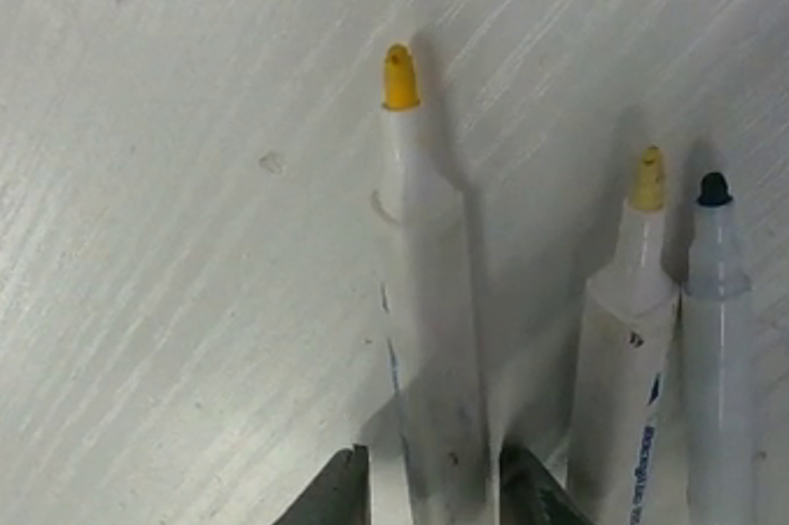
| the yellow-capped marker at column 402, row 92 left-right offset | Left by 0.3 centimeters |
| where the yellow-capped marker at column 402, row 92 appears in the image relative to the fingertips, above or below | Above |
